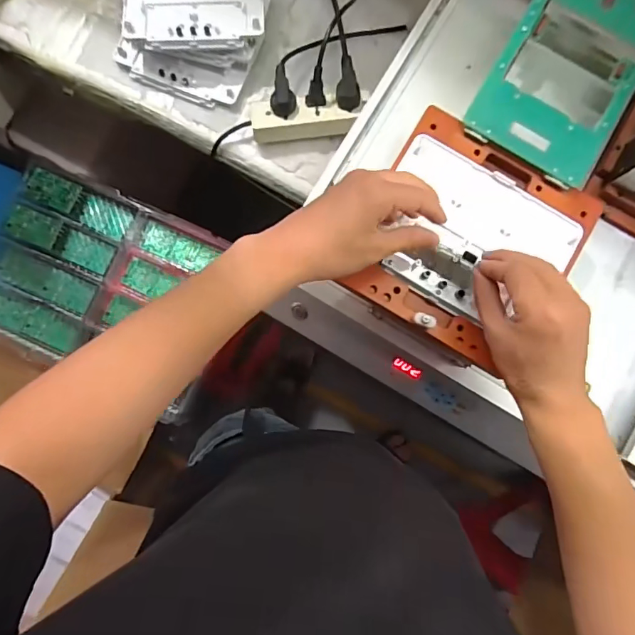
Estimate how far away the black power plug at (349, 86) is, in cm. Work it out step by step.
Edge pixels: (348, 54), (348, 111)
Physical size ≈ 7.8 cm
Size in pixels = 111 - 54 = 57 px
Focal length ≈ 460 px
Distance from the camera = focal length · physical size / size in pixels = 460 · 7.8 / 57 = 62.9 cm
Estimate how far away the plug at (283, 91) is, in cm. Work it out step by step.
Edge pixels: (281, 60), (281, 118)
Physical size ≈ 7.8 cm
Size in pixels = 118 - 60 = 58 px
Distance from the camera = focal length · physical size / size in pixels = 460 · 7.8 / 58 = 61.9 cm
